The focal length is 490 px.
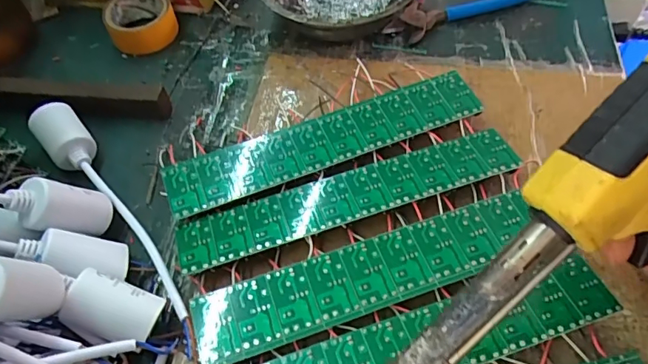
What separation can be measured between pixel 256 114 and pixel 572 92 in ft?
0.724

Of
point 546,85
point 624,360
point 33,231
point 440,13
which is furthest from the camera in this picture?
point 440,13

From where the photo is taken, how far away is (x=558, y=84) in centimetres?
34.9

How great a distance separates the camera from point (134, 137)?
0.347m

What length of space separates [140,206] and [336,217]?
128 mm

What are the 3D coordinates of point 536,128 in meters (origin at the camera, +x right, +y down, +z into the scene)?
(0.141, -0.036, 0.327)

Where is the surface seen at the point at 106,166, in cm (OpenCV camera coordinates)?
(-14.8, -1.0, 33.5)

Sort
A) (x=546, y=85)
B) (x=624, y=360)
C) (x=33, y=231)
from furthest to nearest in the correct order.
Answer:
(x=546, y=85) > (x=33, y=231) > (x=624, y=360)

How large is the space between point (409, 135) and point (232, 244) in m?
0.127

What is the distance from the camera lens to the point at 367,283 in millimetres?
254

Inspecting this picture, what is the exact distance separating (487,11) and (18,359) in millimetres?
385

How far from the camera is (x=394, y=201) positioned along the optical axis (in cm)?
27.9

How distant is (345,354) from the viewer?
0.234 metres

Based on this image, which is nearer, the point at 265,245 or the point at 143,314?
the point at 143,314

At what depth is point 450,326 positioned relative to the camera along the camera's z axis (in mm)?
179

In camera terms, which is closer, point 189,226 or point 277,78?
point 189,226

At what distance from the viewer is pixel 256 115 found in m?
0.346

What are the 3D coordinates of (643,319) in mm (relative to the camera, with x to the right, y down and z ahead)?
(163, 70, 251)

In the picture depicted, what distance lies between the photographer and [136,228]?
29.0cm

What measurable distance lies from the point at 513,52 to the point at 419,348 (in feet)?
0.892

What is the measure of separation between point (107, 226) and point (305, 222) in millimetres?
116

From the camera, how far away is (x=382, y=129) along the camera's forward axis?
309 mm
